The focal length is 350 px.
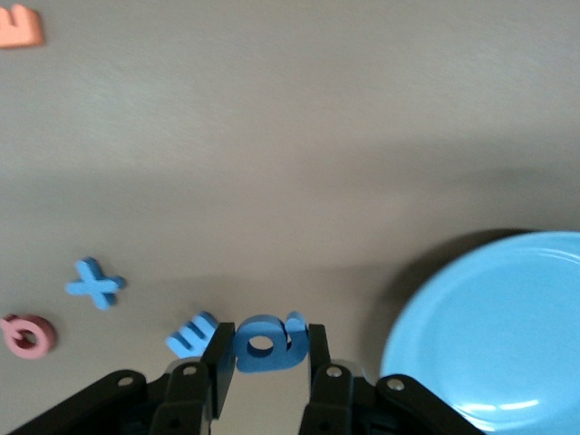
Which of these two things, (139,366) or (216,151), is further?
(139,366)

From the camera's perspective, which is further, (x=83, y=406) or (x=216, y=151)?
(x=216, y=151)

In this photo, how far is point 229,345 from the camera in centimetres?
14.7

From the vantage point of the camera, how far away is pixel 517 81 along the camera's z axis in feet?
0.684

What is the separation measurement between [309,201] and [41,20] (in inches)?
7.75

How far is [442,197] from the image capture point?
0.227m

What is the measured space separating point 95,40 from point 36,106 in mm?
58

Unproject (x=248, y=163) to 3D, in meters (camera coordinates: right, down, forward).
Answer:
(-0.028, -0.037, 0.227)

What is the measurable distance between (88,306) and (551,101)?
33.9 centimetres

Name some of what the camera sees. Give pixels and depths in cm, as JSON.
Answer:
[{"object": "blue letter", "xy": [282, 356], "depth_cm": 14.7}, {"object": "blue plate", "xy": [489, 334], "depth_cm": 24.4}, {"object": "pink letter", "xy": [27, 333], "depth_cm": 26.2}]

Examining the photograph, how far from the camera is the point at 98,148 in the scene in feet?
0.749

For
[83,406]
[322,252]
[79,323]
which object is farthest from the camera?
[79,323]

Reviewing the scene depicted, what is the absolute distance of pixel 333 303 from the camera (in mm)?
248

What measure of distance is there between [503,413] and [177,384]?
0.261 metres

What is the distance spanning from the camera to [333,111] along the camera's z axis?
0.217 meters

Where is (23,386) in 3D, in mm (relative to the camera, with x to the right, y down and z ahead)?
(-214, 131, 277)

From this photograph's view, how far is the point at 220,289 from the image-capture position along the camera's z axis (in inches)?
9.81

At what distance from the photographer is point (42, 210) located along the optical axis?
0.789 ft
